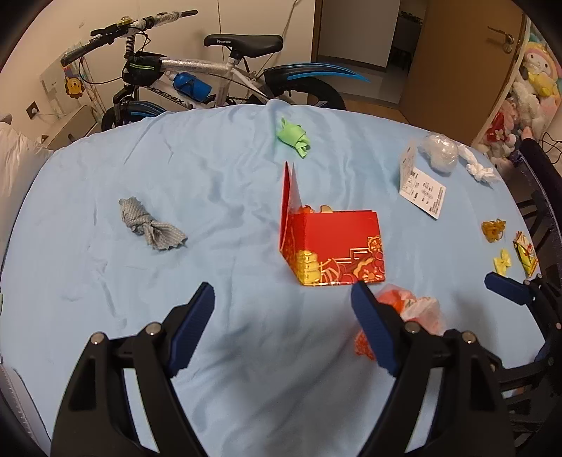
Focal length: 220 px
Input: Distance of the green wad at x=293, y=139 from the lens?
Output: 29.9 cm
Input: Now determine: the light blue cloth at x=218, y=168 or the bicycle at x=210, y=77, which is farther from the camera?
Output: the bicycle
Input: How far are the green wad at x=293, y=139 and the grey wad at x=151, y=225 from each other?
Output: 22.8 cm
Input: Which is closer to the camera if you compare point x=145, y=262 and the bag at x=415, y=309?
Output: the bag at x=415, y=309
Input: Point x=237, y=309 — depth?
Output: 19.3 cm
